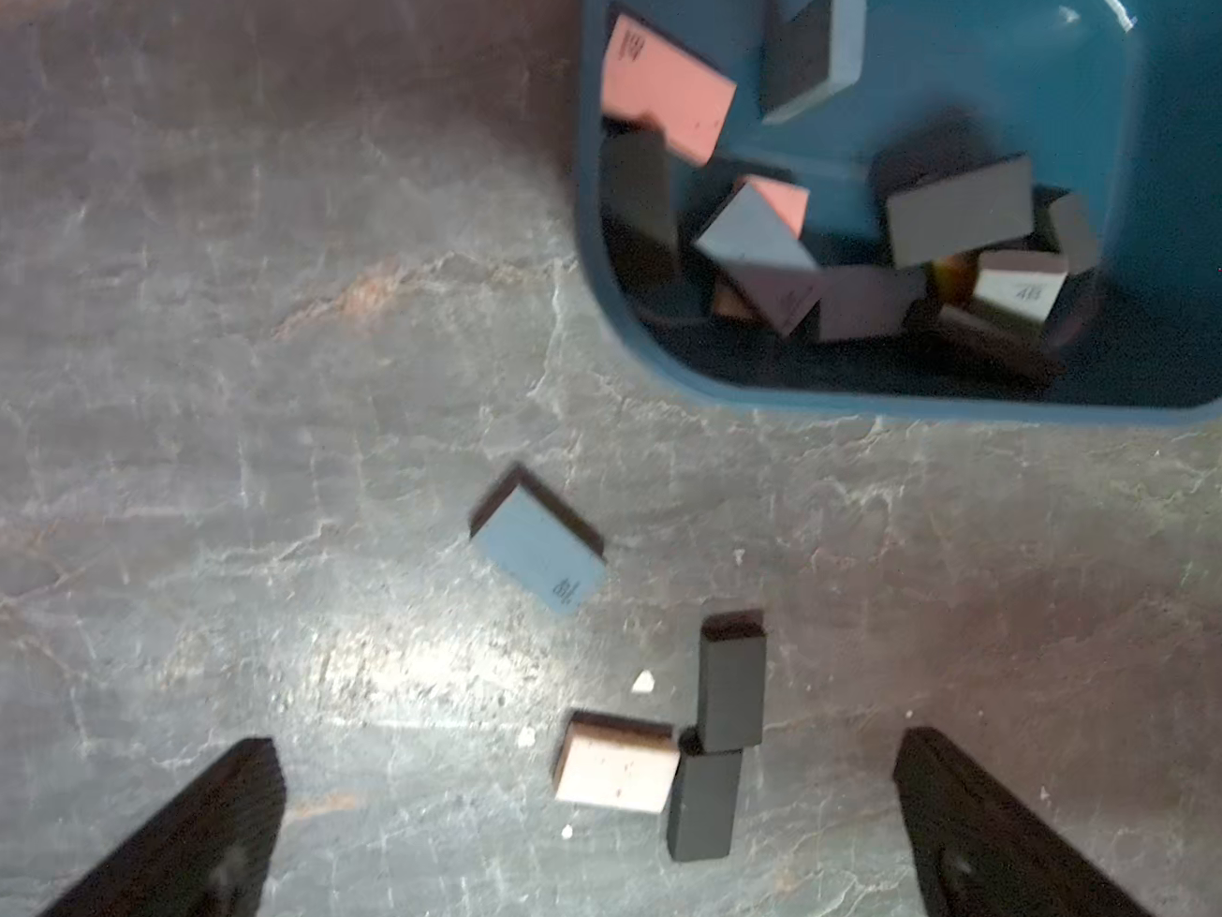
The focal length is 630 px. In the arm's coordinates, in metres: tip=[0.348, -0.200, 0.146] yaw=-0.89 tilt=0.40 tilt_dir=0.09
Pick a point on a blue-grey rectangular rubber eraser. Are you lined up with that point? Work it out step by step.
Blue-grey rectangular rubber eraser: at (522, 539)
Going straight down, the gripper lands at: (504, 515)
Error right in the image ≈ 0.006 m
Error up in the image ≈ -0.009 m
Image right, in the arm's axes = (cos(yaw), sin(yaw)) = (cos(-0.89), sin(-0.89)) = (0.629, -0.777)
Image up, in the arm's axes = (-sin(yaw), cos(yaw)) = (0.777, 0.629)
Move = error right * image right + error up * image up = 0.006 * (0.629, -0.777) + (-0.009) * (0.777, 0.629) = (-0.003, -0.010) m
Target = tip + move = (0.348, -0.200) + (-0.003, -0.010) = (0.345, -0.210) m
Length of the move = sqrt((-0.003)^2 + (-0.010)^2) = 0.010 m
Lined up (within 0.02 m)? 0.010 < 0.02, so yes
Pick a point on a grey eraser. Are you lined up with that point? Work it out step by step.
Grey eraser: at (816, 43)
Going straight down, the gripper lands at: (504, 515)
Error right in the image ≈ 0.090 m
Error up in the image ≈ 0.136 m
Image right, in the arm's axes = (cos(yaw), sin(yaw)) = (cos(-0.89), sin(-0.89)) = (0.629, -0.777)
Image up, in the arm's axes = (-sin(yaw), cos(yaw)) = (0.777, 0.629)
Move = error right * image right + error up * image up = 0.090 * (0.629, -0.777) + 0.136 * (0.777, 0.629) = (0.162, 0.016) m
Target = tip + move = (0.348, -0.200) + (0.162, 0.016) = (0.510, -0.184) m
Length of the move = sqrt(0.162^2 + 0.016^2) = 0.163 m
Lined up (within 0.02 m)? 0.163 >= 0.02, so no
